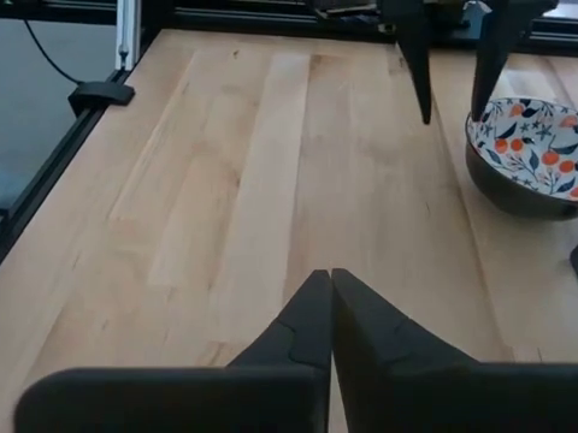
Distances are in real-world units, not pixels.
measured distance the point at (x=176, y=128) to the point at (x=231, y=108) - 2.3 in
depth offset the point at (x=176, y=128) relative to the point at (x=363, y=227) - 3.0 in
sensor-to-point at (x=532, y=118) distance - 12.7 in
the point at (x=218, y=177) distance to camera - 12.9 in
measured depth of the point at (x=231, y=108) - 15.5 in
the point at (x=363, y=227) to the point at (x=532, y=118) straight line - 6.9 in
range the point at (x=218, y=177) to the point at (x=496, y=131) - 9.3 in
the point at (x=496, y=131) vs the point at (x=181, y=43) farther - the point at (x=181, y=43)
